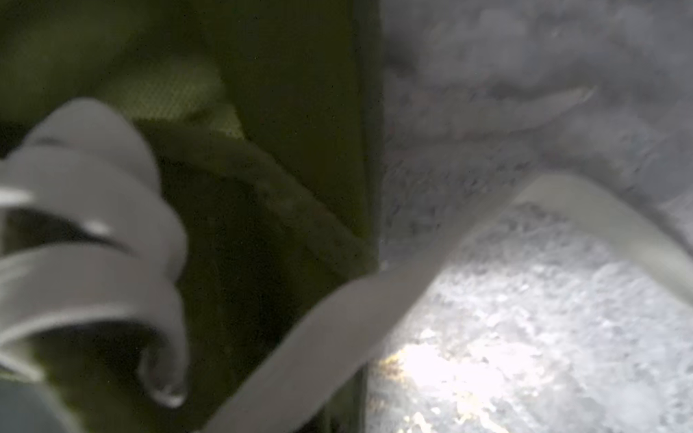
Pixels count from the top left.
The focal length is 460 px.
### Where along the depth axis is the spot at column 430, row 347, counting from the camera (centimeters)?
I'd estimate 13.0cm.

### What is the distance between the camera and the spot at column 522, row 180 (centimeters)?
About 11.1cm from the camera.

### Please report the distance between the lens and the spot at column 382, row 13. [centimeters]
Roughly 10.8cm.

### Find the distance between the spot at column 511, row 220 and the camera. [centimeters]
Approximately 11.5cm.

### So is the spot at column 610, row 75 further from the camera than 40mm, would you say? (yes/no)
yes

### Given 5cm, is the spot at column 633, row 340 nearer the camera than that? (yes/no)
no

